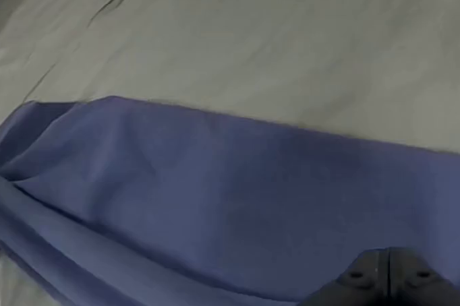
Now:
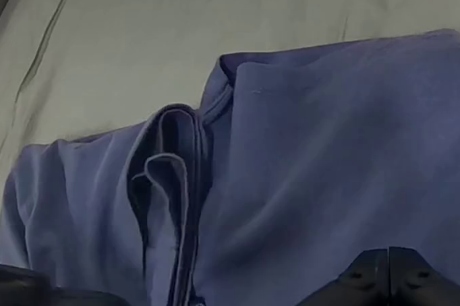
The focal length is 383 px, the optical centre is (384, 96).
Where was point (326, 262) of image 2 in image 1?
out of view
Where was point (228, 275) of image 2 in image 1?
out of view
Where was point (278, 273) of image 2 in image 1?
out of view
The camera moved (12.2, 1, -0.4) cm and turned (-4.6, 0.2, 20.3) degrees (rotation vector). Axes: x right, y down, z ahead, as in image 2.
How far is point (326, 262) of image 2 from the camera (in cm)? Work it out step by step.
In image 1: out of view, so can't triangulate
Depth ≈ 15.0 cm
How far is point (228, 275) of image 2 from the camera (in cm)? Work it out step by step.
In image 1: out of view, so can't triangulate
Depth ≈ 16.2 cm
